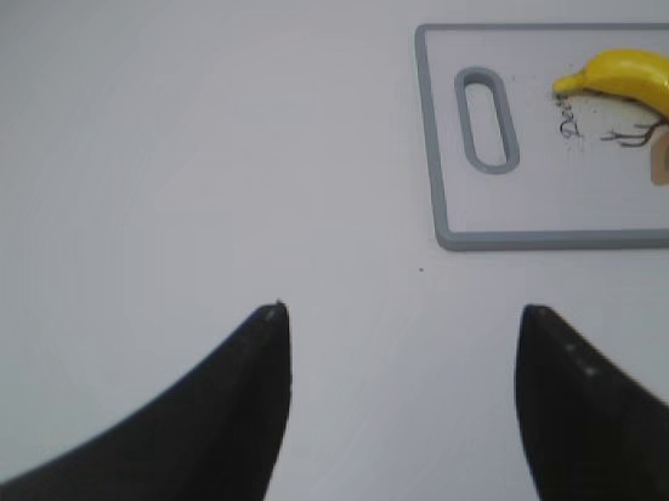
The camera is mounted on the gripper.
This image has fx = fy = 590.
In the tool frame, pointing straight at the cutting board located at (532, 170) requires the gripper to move down.
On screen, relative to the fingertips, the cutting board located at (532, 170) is higher.
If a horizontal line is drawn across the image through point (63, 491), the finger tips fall above it.
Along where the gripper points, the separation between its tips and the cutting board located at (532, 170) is 310 mm.
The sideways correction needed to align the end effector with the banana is 190 mm to the right.
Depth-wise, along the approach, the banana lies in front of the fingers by 356 mm.
